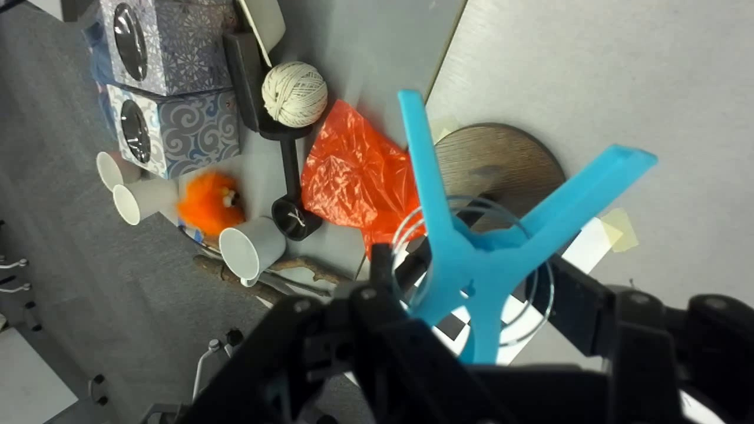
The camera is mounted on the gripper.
Which of the twine ball at column 294, row 87 or the white cup at column 252, row 242 leaves more empty space between itself and the top of the image? Return JSON.
Answer:
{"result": "the white cup"}
If a photographer sorted just the white cup at column 252, row 242 and the large cyan clothes peg at column 483, row 262 into near and far layers, would the large cyan clothes peg at column 483, row 262 go in the foreground or the background? Return JSON.
Answer:
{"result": "the foreground"}
Counting sideways only, which of the large cyan clothes peg at column 483, row 262 or the twine ball at column 294, row 87 sits farther from the left side of the frame? Return JSON.
Answer:
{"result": "the large cyan clothes peg"}
If this photo were rotated 180 degrees, would the white cup at column 252, row 242 end up right of centre? Return JSON.
Answer:
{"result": "yes"}
